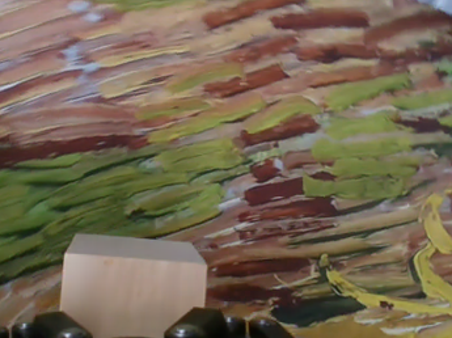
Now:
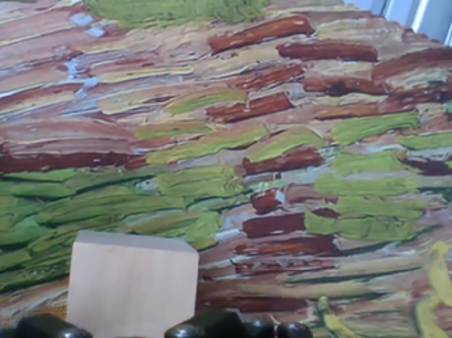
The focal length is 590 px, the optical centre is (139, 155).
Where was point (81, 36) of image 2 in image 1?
[79, 22]
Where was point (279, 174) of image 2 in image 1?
[277, 143]
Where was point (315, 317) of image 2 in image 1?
[317, 274]
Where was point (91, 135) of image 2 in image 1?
[93, 120]
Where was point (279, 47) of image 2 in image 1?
[273, 19]
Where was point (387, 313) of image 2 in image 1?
[386, 265]
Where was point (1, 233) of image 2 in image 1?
[16, 220]
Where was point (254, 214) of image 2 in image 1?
[255, 182]
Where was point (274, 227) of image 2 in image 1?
[274, 193]
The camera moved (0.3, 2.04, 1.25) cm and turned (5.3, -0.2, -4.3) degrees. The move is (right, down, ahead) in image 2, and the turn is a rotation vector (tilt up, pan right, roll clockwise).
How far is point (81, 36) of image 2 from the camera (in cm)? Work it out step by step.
Same point in image 1: (79, 22)
Lens distortion: small
With the camera's turn undone = (79, 22) rotated by (-5.3, 0.2, 4.3) degrees = (90, 74)
Shift in y = 74 - 36 = 38 px
Pixels from centre = 74 - 155 = -81 px
Depth = (focal length · move down - pixels from centre · move ahead) / shift = (590 · 2.04 - (-81) · 1.25) / 38 = (1203.6 - (-101.25)) / 38 = 1304.85 / 38 = 34.3 cm
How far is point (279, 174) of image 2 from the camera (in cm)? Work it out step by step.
Same point in image 1: (277, 143)
Lens distortion: small
With the camera's turn undone = (277, 143) rotated by (-5.3, 0.2, 4.3) degrees = (278, 208)
Shift in y = 208 - 174 = 34 px
Pixels from centre = 208 - 155 = 53 px
Depth = (focal length · move down - pixels from centre · move ahead) / shift = (590 · 2.04 - 53 · 1.25) / 34 = (1203.6 - 66.25) / 34 = 1137.35 / 34 = 33.5 cm
